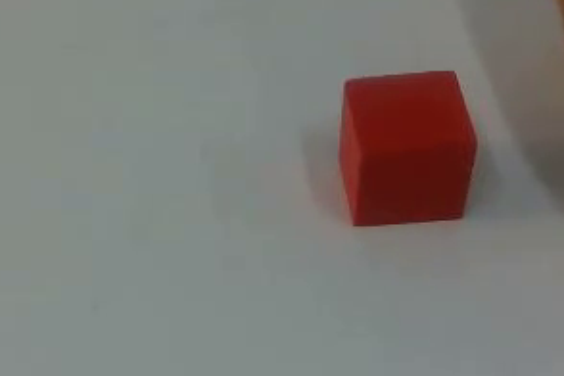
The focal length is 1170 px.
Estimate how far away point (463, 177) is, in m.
0.517
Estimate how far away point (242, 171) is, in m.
0.570
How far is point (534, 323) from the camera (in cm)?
49.7
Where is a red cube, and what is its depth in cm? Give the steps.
Location: (405, 127)
Endpoints: (402, 75), (412, 221)
Apparent size = √((412 − 402)² + (221 − 75)²) = 146 px
Real size ≈ 6.5 cm
Distance = focal length × real size / apparent size = 1170 × 6.5 / 146 = 52.1 cm
